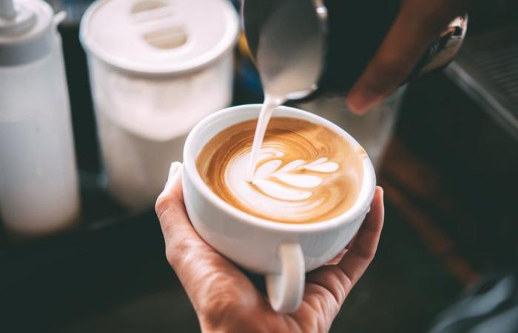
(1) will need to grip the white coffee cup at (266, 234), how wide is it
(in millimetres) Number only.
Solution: 96
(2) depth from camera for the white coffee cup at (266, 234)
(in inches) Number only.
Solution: 17.4
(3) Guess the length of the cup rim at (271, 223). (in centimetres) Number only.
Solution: 10.3
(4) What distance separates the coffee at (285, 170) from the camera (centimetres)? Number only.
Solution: 50.0
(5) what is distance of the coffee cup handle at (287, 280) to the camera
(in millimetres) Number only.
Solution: 436
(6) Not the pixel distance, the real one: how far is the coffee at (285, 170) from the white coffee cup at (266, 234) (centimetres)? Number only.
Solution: 6.8
